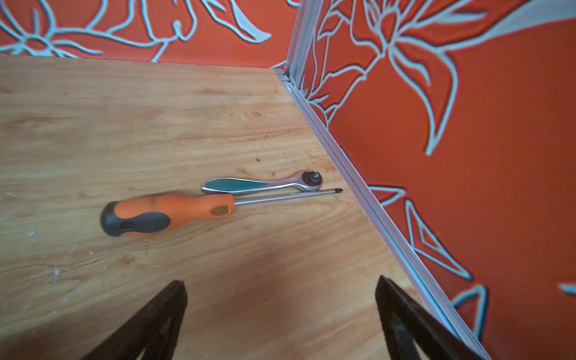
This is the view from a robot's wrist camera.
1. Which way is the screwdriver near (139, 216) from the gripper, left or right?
Left
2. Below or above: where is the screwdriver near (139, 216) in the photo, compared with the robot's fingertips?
Above
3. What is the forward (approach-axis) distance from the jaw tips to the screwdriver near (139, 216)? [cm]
7.4 centimeters
